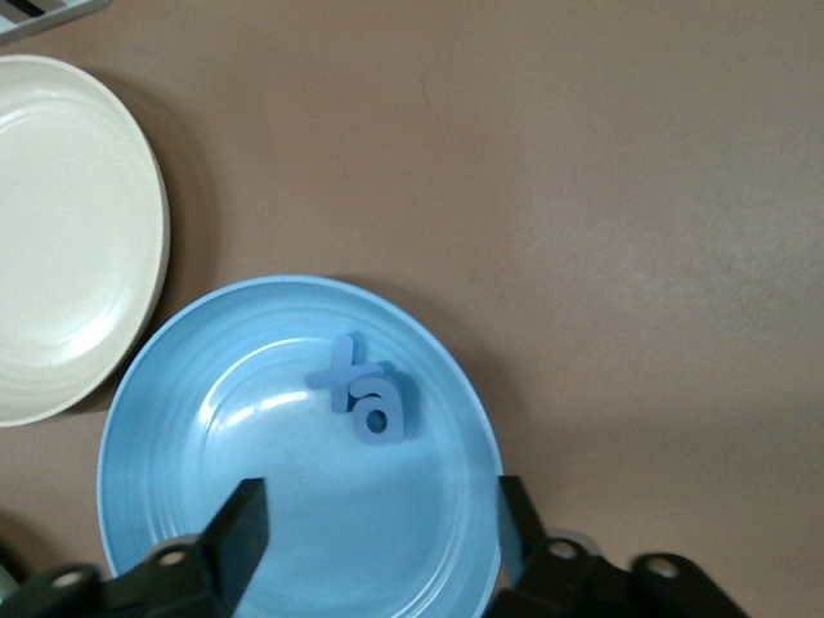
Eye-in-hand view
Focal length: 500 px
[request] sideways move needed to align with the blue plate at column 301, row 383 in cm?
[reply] left by 4.4
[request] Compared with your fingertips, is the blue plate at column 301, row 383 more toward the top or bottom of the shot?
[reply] top
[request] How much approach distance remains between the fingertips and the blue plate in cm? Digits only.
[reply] 8.6
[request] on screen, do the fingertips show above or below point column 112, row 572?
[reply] above
